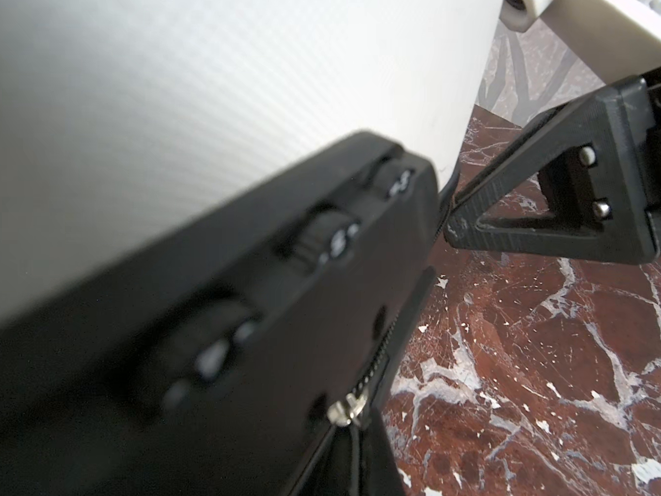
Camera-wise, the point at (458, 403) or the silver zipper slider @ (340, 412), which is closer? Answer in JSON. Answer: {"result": "silver zipper slider @ (340, 412)"}
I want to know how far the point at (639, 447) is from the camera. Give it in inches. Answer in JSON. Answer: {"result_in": 7.3}
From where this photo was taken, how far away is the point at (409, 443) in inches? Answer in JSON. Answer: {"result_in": 7.1}
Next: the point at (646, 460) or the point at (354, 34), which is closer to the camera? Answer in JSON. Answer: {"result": "point at (354, 34)"}
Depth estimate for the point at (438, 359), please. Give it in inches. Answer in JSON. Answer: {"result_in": 8.5}
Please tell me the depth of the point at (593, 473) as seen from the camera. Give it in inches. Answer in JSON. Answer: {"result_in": 6.8}
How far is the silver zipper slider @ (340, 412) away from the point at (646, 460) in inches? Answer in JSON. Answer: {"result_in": 8.8}
